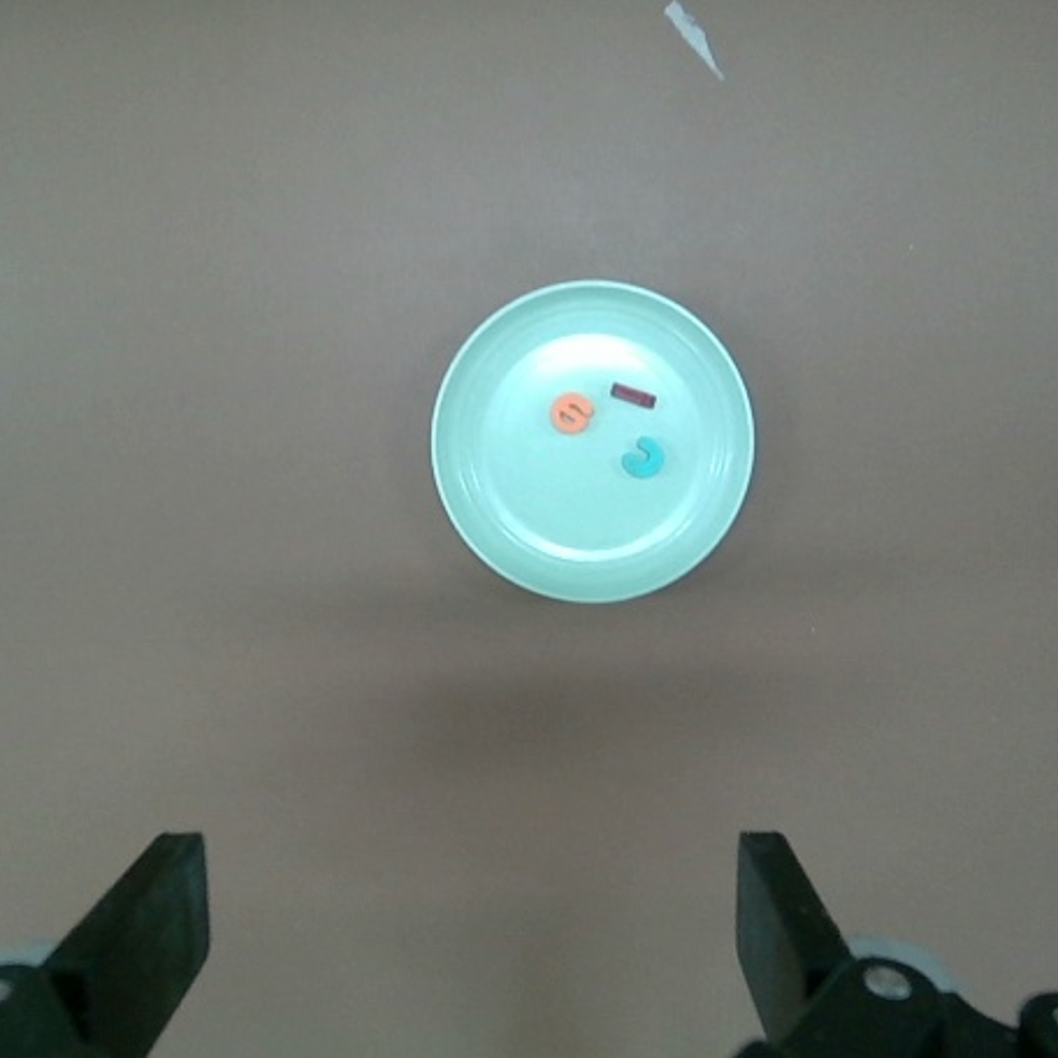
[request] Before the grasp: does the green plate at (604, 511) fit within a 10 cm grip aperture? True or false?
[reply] False.
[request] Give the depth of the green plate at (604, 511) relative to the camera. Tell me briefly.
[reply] Approximately 57.6 cm.
